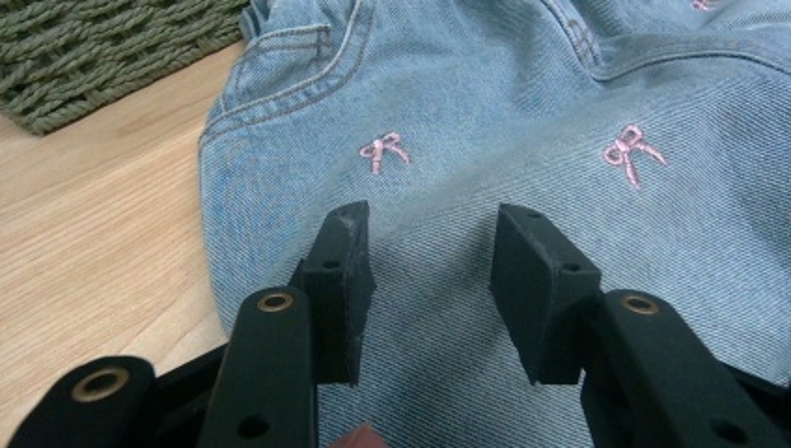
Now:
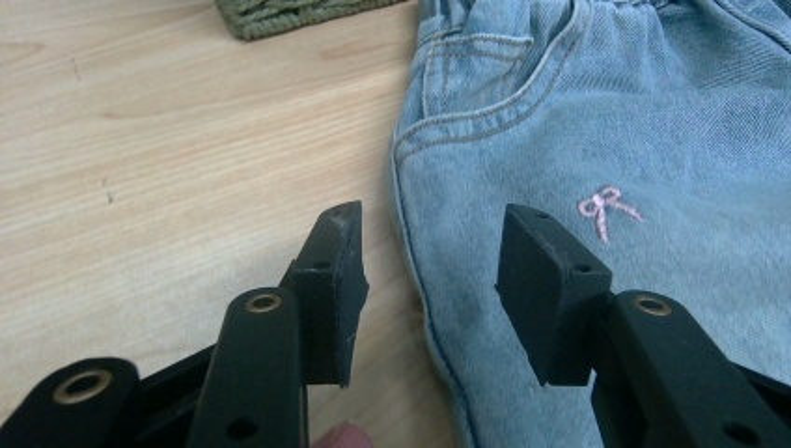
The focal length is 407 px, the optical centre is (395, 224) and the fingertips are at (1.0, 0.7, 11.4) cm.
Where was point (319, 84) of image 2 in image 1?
[114, 163]
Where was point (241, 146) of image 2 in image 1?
[35, 243]
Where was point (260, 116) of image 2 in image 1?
[55, 208]
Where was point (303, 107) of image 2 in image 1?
[98, 189]
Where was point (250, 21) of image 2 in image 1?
[35, 118]
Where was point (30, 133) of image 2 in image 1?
out of view
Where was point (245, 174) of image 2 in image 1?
[38, 270]
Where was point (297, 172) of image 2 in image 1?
[90, 256]
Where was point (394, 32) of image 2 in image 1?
[188, 94]
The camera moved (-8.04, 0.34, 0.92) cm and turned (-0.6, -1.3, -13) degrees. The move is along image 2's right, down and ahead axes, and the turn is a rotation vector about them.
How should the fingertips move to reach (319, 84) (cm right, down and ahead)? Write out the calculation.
Match in image 1: (114, 163)
Lens distortion: small
With the camera's turn undone = (114, 163) rotated by (0.6, 1.3, 13) degrees = (148, 100)
Shift in x = 148 - 319 = -171 px
Pixels from centre = 148 - 395 = -247 px
Depth = (focal length * move right - pixels from centre * move ahead) / shift = (407 * (-8.04) - (-247) * 0.92) / (-171) = (-3272.28 - (-227.24)) / (-171) = -3045.04 / (-171) = 17.8 cm
Right of the camera = (x - centre x) * depth / focal length = (319 - 395) * 17.8 / 407 = -3.3 cm
Down from the camera = (y - centre y) * depth / focal length = (84 - 224) * 17.8 / 407 = -6.1 cm
From the fingertips = (right, down, depth) - fingertips = (-3.3, -6.1, 17.8) - (1.0, 0.7, 11.4) = (-4.3, -6.8, 6.4) cm
If I closed now, would that point be between the fingertips? no
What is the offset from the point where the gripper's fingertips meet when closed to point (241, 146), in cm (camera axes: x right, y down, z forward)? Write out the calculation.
Match in image 1: (35, 243)
Lens distortion: small
With the camera's turn undone = (35, 243) rotated by (0.6, 1.3, 13) degrees = (56, 160)
Shift in x = 56 - 241 = -185 px
Pixels from centre = 56 - 395 = -339 px
Depth = (focal length * move right - pixels from centre * move ahead) / shift = (407 * (-8.04) - (-339) * 0.92) / (-185) = (-3272.28 - (-311.88)) / (-185) = -2960.4 / (-185) = 16.0 cm
Right of the camera = (x - centre x) * depth / focal length = (241 - 395) * 16.0 / 407 = -6.1 cm
Down from the camera = (y - centre y) * depth / focal length = (146 - 224) * 16.0 / 407 = -3.1 cm
From the fingertips = (right, down, depth) - fingertips = (-6.1, -3.1, 16.0) - (1.0, 0.7, 11.4) = (-7.1, -3.8, 4.6) cm
If I closed now, would that point be between the fingertips? no
